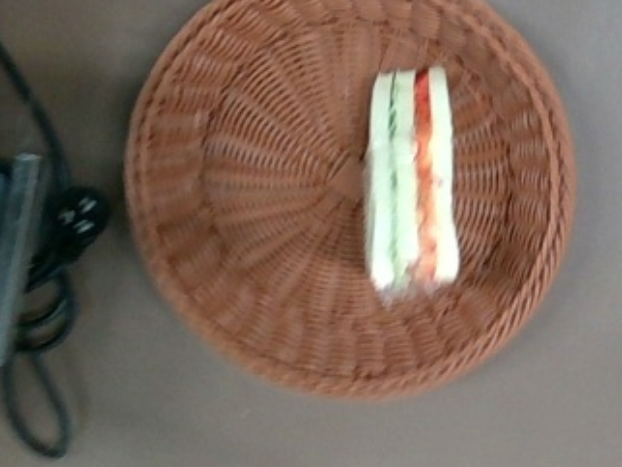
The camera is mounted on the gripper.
**Question:** Estimate the distance from the camera to the point at (x=393, y=325). [millimetres] Answer in JSON.
**Answer:** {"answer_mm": 544}

**Question:** is the camera less than 300 mm away from the point at (x=16, y=379)
Answer in JSON.
**Answer:** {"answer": false}

**Question:** Would you say the point at (x=29, y=95) sits under 1000 mm away from the camera? Answer in JSON.
**Answer:** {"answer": true}

**Question:** Can you tell how far the point at (x=242, y=122) is from the camera? [millimetres] Answer in JSON.
**Answer:** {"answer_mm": 532}

**Question:** Could you estimate how far the point at (x=613, y=60) is from the camera? [millimetres] Answer in JSON.
**Answer:** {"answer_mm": 489}

**Question:** Give me the depth of the point at (x=145, y=209). [millimetres] Answer in JSON.
**Answer:** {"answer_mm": 523}

**Question:** Please tell me the depth of the point at (x=615, y=325) as seen from the camera. [millimetres] Answer in JSON.
**Answer:** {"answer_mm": 536}

**Question:** Between the point at (x=393, y=325) and the point at (x=613, y=60), what's the distance? [millimetres] Answer in JSON.
**Answer:** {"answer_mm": 242}

